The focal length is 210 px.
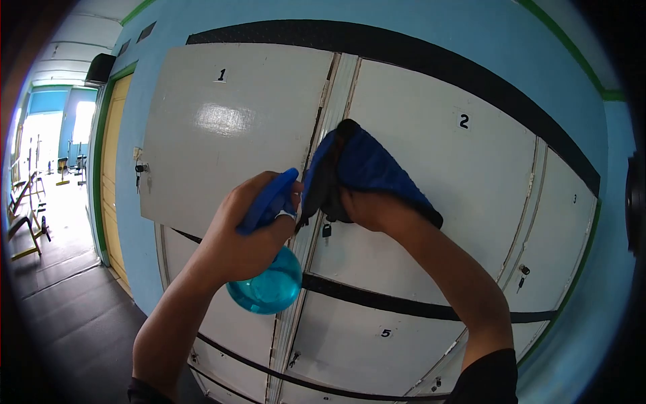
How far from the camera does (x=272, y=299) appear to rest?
0.225m

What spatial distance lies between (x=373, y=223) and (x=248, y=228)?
0.666ft

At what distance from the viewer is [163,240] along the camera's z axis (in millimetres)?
483

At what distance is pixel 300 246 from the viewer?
39.2cm

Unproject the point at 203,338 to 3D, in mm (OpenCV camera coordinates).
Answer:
(-438, 485, 540)

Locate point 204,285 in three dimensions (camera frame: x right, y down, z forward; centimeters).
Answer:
(-11.3, 7.7, 16.2)

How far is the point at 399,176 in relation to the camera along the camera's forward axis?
0.297 m

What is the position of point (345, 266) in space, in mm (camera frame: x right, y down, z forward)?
(39, 118, 384)

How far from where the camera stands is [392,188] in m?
0.280

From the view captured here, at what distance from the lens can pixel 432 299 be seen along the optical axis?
363 mm

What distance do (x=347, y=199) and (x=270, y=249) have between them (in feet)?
0.601

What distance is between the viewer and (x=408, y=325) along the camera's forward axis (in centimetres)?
39.5

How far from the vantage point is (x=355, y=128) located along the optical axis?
31.2 centimetres

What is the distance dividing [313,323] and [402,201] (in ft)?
1.219

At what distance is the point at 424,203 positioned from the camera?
284 millimetres

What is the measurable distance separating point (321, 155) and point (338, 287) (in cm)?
26.0

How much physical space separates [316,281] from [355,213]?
0.567 feet
